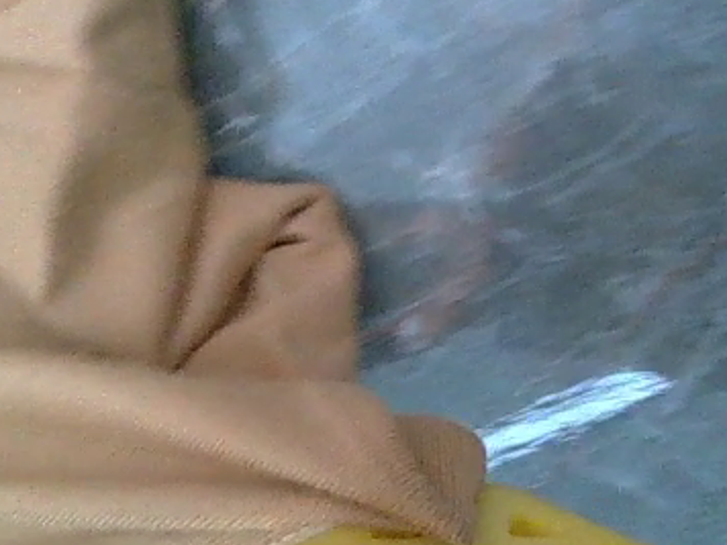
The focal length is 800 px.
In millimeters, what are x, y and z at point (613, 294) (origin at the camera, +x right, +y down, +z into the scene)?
(40, 4, 124)

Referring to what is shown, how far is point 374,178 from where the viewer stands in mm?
132

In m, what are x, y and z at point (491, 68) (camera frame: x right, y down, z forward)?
(0.020, -0.031, 0.120)

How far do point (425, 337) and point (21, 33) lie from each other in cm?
8.1

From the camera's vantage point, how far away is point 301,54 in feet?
0.427

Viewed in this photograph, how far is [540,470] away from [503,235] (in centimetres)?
4.2

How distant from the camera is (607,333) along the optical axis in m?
0.126

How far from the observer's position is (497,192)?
12.5cm

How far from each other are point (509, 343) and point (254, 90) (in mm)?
60

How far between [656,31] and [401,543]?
79 millimetres

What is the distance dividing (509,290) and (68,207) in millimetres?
70

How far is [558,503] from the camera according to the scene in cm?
13.9

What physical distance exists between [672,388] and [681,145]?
4.0 cm

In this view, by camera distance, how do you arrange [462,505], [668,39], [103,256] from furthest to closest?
1. [103,256]
2. [668,39]
3. [462,505]

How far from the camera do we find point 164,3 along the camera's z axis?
131 mm

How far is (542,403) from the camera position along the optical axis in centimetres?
13.4

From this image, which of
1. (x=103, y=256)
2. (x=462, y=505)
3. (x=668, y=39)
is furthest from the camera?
(x=103, y=256)

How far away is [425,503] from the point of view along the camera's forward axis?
0.272 feet

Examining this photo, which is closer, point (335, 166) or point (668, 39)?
point (668, 39)

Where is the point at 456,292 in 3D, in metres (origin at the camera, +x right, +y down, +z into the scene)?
(0.016, 0.003, 0.133)

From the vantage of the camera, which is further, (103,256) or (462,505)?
(103,256)

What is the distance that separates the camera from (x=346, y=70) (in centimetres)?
12.8
